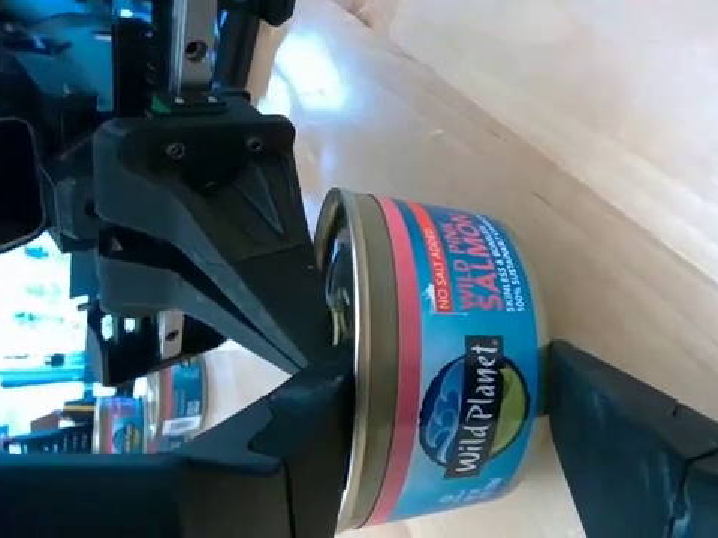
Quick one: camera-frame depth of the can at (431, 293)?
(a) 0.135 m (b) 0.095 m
(b) 0.095 m
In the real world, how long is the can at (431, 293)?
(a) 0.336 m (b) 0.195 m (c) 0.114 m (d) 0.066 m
(d) 0.066 m
